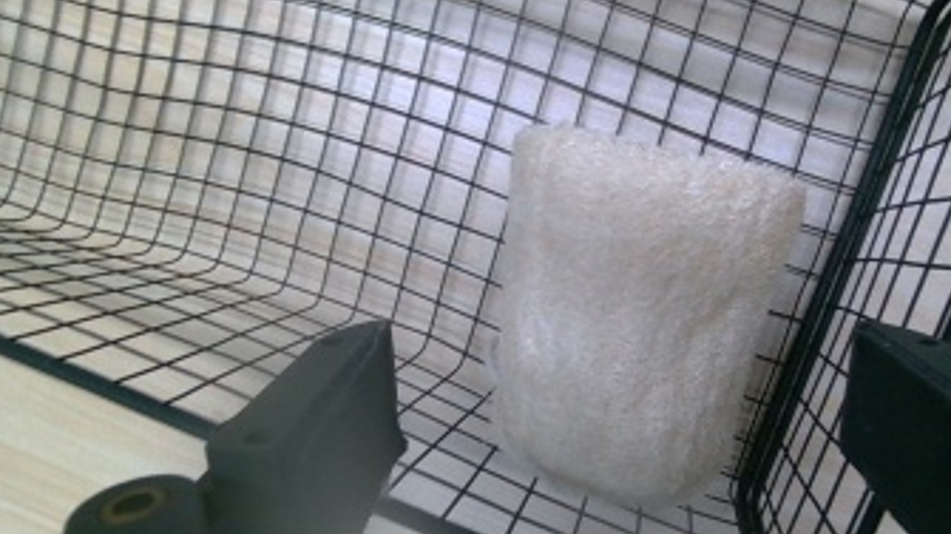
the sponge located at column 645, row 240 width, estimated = 5.4cm
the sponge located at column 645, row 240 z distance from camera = 11.8cm
